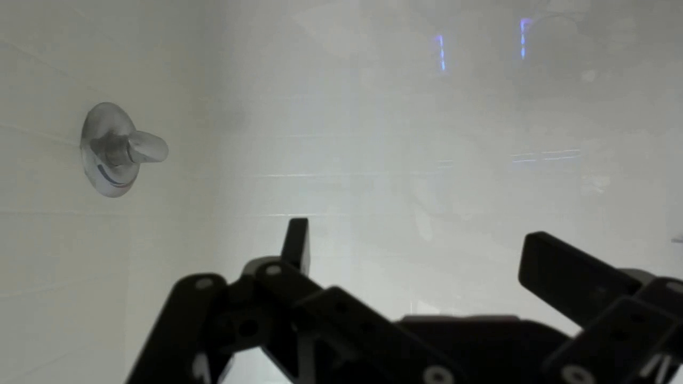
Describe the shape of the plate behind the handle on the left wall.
Round, like a disc
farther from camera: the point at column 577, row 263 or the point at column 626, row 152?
the point at column 626, row 152
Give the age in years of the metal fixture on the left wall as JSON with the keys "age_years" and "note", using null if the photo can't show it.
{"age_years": null, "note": "The fixture's age can't be told from the photo."}
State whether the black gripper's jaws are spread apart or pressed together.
The gripper's jaws are spread apart.
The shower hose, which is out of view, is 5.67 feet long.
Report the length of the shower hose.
The shower hose is 5.67 feet long.
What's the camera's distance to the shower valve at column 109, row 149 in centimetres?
70.8 cm
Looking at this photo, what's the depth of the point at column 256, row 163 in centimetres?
107.9 cm
